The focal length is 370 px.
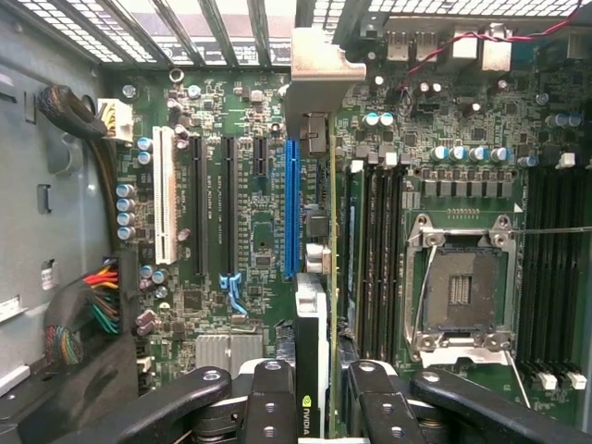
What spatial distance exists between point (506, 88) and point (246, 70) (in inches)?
6.72

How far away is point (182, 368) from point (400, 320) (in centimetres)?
15.4

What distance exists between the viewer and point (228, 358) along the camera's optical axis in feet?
0.812

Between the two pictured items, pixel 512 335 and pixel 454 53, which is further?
pixel 512 335

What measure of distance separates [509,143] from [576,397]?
0.189 metres

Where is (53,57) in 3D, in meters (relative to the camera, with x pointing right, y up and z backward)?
(-0.124, 0.086, -0.184)

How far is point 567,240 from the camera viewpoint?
0.248 meters

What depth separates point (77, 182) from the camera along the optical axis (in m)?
0.207

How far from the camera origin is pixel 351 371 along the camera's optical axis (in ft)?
0.351

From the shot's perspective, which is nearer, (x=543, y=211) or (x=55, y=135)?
(x=55, y=135)

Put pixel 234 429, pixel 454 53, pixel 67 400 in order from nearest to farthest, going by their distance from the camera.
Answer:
pixel 234 429, pixel 67 400, pixel 454 53

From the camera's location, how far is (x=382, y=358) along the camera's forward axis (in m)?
0.250

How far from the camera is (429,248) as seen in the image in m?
0.243

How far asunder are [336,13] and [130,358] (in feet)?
0.711

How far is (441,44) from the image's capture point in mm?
223

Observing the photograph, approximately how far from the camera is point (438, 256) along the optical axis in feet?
0.806

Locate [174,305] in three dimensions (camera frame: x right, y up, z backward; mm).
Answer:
(-82, -54, -246)

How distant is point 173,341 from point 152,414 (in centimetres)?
17.9

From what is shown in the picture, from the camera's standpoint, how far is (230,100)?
235 millimetres

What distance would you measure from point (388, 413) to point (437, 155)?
188mm

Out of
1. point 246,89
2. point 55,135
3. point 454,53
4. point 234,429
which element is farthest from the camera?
point 246,89

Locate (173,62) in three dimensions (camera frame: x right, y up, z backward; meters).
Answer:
(-0.075, 0.101, -0.223)

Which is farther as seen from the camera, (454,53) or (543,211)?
(543,211)
